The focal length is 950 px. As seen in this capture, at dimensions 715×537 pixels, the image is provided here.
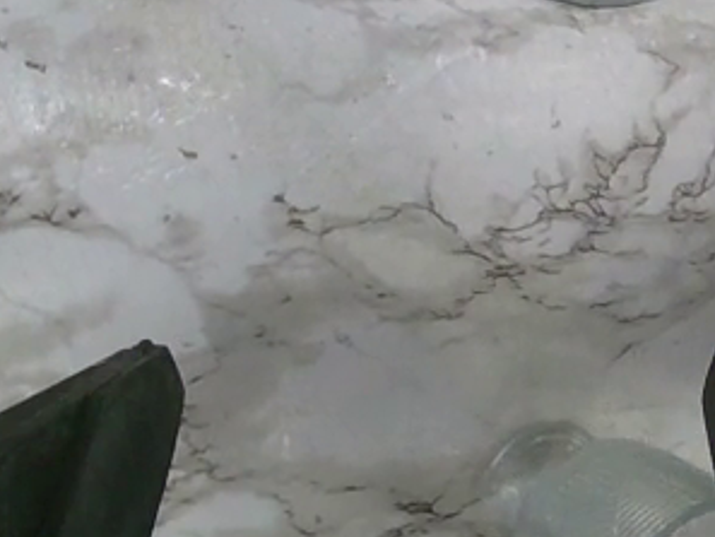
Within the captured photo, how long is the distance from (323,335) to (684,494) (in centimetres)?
13.8

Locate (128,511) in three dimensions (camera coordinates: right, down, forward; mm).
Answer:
(-31, 34, 137)

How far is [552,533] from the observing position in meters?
0.282

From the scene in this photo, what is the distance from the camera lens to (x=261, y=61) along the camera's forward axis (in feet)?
1.068

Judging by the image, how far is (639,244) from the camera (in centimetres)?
35.4

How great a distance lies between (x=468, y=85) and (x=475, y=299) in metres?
0.078

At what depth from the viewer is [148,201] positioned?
0.324m

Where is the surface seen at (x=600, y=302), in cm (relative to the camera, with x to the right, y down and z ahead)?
(9.3, 1.3, 35.3)

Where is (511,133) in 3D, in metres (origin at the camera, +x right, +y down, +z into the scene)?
(0.057, -0.049, 0.342)

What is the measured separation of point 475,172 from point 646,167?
0.225 feet

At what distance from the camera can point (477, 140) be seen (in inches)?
13.39

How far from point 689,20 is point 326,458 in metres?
0.214

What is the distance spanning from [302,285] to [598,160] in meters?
0.120

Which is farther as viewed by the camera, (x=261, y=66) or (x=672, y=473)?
(x=261, y=66)

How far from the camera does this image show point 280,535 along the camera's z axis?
1.120 ft

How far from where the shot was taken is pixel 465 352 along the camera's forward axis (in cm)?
34.6

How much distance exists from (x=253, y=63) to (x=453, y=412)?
143 mm

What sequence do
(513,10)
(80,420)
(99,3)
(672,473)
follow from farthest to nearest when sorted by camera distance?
(513,10)
(99,3)
(672,473)
(80,420)

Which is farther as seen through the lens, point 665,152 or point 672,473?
point 665,152

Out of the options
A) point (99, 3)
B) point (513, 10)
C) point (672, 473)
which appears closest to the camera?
point (672, 473)

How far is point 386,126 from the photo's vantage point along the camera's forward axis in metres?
0.334

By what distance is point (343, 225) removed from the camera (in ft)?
1.099

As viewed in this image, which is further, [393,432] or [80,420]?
[393,432]
